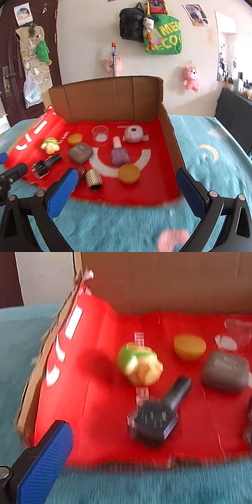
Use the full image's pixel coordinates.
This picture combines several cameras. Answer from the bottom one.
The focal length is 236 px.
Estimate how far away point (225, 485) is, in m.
0.160
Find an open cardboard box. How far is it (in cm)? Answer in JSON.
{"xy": [193, 268], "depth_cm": 32.4}
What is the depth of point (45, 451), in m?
0.081
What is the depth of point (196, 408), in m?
0.217
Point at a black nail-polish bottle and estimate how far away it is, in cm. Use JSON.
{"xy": [159, 413], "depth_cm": 18.8}
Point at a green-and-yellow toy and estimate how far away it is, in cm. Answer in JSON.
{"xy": [140, 363], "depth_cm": 22.2}
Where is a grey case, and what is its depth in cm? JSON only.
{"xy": [225, 371], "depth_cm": 23.2}
